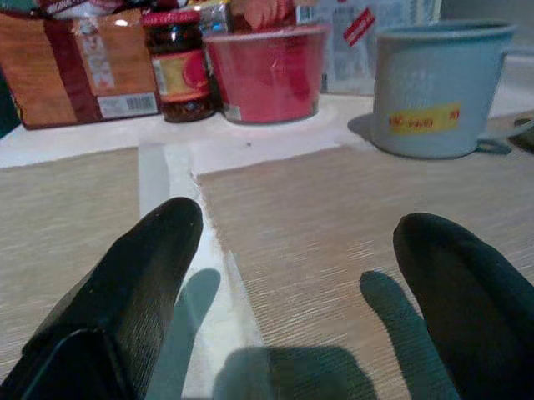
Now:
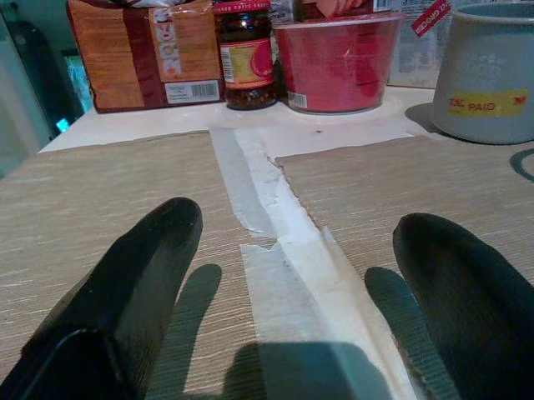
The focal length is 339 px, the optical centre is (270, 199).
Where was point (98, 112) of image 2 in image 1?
[27, 129]
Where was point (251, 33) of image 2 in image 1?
[182, 45]
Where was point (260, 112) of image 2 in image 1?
[196, 125]
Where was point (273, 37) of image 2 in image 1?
[205, 48]
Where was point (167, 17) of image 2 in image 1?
[93, 28]
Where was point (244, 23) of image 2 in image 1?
[173, 35]
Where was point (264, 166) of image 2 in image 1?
[185, 184]
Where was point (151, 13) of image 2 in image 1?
[76, 25]
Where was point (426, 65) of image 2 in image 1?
[361, 73]
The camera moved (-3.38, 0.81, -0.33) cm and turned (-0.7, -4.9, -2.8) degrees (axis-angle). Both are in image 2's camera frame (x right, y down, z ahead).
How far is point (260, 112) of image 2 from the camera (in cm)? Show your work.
In image 1: (196, 125)
Lens distortion: small
Without the rotation = (196, 125) rotated by (0.7, 4.9, 2.8) degrees = (229, 119)
Parallax in x = 229 - 260 = -31 px
Pixels from centre = 229 - 270 = -41 px
Depth = (focal length · move right - pixels from centre · move ahead) / parallax = (339 · (-3.38) - (-41) · (-0.33)) / (-31) = (-1145.82 - 13.53) / (-31) = -1159.35 / (-31) = 37.4 cm
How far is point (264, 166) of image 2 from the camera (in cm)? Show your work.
In image 1: (185, 184)
Lens distortion: small
Without the rotation = (185, 184) rotated by (0.7, 4.9, 2.8) degrees = (216, 177)
Parallax in x = 216 - 264 = -48 px
Pixels from centre = 216 - 270 = -54 px
Depth = (focal length · move right - pixels from centre · move ahead) / parallax = (339 · (-3.38) - (-54) · (-0.33)) / (-48) = (-1145.82 - 17.82) / (-48) = -1163.64 / (-48) = 24.2 cm
